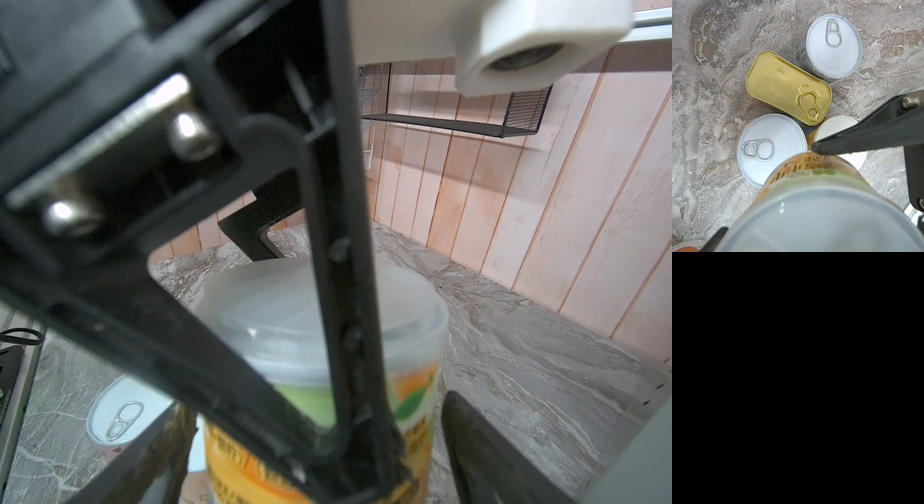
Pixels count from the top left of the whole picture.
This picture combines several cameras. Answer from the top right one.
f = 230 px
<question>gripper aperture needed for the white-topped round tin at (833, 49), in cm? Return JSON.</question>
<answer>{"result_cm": 7.6}</answer>
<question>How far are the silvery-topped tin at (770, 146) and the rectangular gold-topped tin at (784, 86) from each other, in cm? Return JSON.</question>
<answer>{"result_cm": 6.7}</answer>
